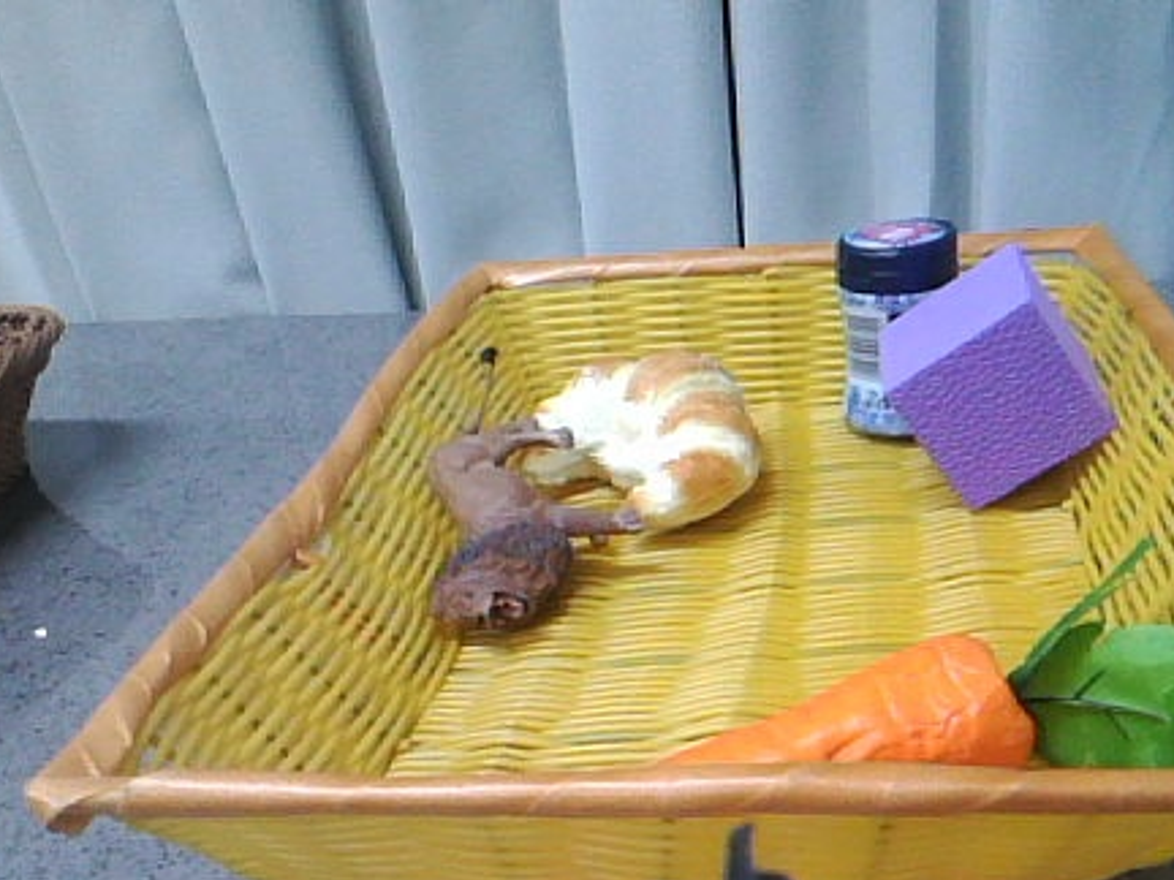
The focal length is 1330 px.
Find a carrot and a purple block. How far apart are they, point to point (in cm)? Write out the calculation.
Carrot: at (879, 712), depth ≈ 32.4 cm
Purple block: at (995, 370), depth ≈ 46.0 cm
Gap in the image plane ≈ 12.3 cm
Depth gap = 46.0 - 32.4 = 13.6 cm
Total distance = √(gap in the image plane² + depth gap²) = √(12.3² + 13.6²) = 18.3 cm
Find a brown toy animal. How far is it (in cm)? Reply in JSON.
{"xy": [498, 533], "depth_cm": 44.9}
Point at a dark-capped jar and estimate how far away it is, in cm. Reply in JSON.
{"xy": [887, 308], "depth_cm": 52.1}
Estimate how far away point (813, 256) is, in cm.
58.5
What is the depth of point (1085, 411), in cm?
46.6
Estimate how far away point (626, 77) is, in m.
0.681
